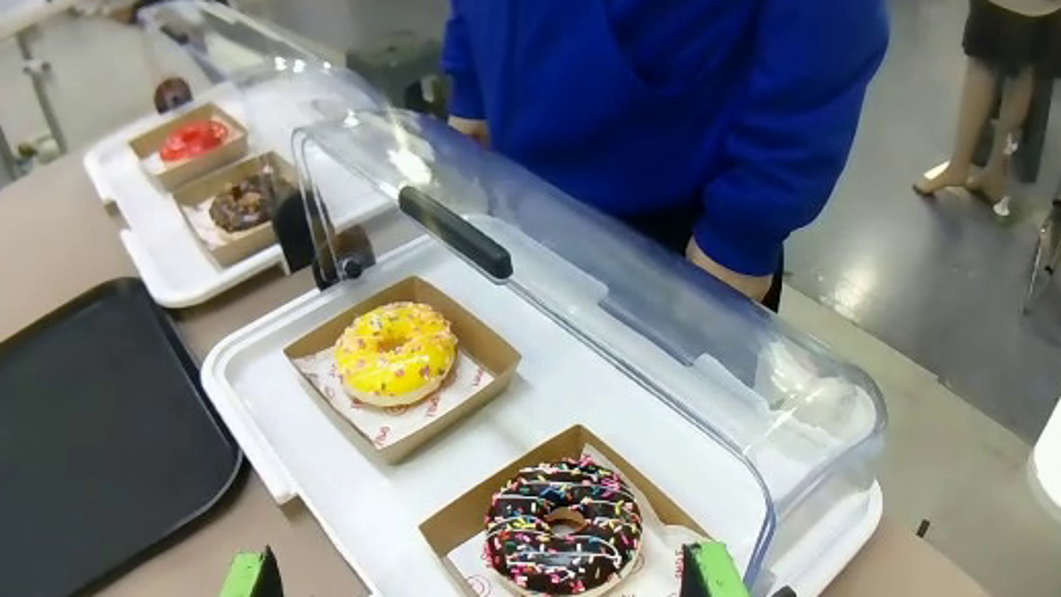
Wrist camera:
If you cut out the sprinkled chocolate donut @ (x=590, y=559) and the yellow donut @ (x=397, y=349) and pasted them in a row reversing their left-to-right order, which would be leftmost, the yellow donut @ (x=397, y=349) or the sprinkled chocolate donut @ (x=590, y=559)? The sprinkled chocolate donut
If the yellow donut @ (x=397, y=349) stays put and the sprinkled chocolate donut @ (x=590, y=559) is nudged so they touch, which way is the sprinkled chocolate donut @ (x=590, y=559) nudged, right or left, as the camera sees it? Left
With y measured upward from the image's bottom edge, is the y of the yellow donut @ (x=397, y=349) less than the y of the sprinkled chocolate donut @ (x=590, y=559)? No
